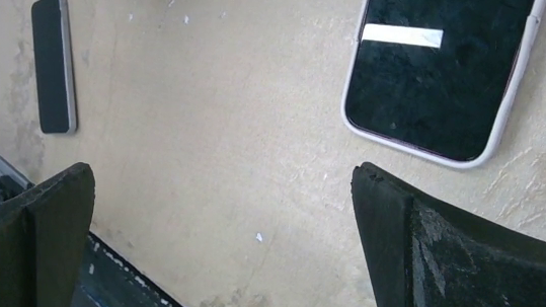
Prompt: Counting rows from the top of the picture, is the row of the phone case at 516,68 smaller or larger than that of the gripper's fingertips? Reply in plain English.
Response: The row number is smaller for the phone case at 516,68.

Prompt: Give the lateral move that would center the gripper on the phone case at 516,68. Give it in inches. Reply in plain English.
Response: 5 in to the right to line up with the phone case at 516,68.

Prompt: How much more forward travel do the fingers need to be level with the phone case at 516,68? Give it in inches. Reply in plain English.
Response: Roughly 2 in.

